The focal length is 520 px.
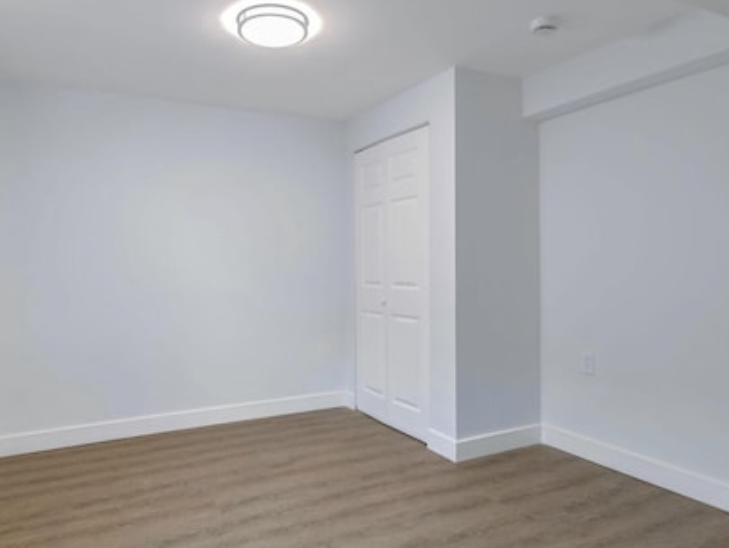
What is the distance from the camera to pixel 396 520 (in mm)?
2495

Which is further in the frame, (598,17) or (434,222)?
(434,222)

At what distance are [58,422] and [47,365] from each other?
407 millimetres

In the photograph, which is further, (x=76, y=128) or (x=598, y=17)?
(x=76, y=128)

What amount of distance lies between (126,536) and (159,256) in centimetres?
204

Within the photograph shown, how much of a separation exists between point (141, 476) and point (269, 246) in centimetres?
198

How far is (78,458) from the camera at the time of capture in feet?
10.3

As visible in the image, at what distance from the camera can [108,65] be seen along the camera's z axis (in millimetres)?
3036

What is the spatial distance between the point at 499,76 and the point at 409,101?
2.00 ft

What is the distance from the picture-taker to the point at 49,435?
129 inches

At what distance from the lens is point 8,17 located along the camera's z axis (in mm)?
2404

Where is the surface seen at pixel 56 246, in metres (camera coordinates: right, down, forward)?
(-2.11, -0.19, 3.36)

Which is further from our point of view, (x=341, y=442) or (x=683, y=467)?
(x=341, y=442)

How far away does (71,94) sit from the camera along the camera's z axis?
134 inches

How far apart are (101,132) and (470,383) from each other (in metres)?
3.05

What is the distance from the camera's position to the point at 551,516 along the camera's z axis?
8.46 feet

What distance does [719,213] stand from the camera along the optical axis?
2.81m

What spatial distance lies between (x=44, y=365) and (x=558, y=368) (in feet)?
11.4

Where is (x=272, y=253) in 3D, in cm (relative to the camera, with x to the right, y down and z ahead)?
(-77, -17, 419)

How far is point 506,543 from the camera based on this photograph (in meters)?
2.31

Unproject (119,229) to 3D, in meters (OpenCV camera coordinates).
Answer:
(-1.77, -0.32, 3.58)
